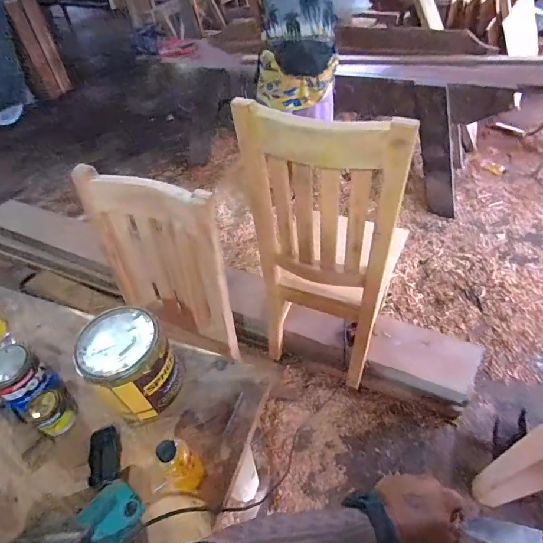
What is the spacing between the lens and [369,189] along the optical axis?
0.824m

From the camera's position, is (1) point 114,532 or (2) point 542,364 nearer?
(1) point 114,532

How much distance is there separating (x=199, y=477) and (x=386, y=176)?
697 mm

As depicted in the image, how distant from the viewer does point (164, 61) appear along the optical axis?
7.978 ft

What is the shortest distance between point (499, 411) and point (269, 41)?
192.5cm

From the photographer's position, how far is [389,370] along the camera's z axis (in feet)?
4.358

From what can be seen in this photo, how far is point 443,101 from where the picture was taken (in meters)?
1.897

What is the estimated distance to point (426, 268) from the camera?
1952mm

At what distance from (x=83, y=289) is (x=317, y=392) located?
1.312m

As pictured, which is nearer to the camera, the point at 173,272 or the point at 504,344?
the point at 173,272

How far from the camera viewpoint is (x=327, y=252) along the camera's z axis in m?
1.018

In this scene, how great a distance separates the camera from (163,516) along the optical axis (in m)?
0.632

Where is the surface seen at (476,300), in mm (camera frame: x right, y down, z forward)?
(1023, 146, 1808)

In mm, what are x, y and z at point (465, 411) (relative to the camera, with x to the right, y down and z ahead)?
(782, 564, 1454)

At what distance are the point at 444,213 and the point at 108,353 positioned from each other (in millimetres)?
2154

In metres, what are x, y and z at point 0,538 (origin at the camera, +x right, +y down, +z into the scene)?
(-0.466, 0.460, 0.623)

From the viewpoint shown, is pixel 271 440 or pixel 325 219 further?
pixel 271 440

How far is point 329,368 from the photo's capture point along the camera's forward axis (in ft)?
5.131

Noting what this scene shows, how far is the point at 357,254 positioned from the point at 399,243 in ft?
1.652

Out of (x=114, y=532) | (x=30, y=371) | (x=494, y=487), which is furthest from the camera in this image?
(x=494, y=487)

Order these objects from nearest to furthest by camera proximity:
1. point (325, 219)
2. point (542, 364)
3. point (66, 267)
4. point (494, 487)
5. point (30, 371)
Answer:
point (30, 371)
point (325, 219)
point (494, 487)
point (542, 364)
point (66, 267)

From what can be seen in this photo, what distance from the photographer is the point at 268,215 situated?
101.0cm

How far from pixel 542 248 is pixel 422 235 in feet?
2.187
